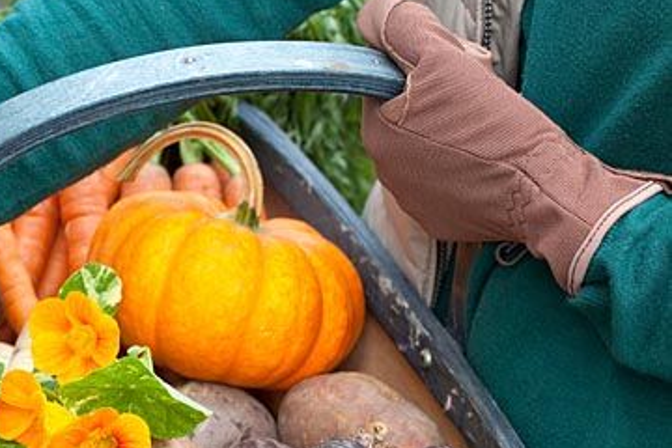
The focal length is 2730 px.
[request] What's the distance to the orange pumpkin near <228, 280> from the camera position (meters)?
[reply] Somewhere near 1.358 m.
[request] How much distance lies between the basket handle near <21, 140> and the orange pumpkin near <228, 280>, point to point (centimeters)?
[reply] Close to 20.8 cm.
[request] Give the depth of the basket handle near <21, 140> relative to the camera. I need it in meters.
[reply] 1.182 m from the camera.
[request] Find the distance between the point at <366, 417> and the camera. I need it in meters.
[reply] Its depth is about 1.334 m.
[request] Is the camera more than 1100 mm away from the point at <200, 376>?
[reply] yes
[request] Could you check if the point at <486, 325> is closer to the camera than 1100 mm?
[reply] no
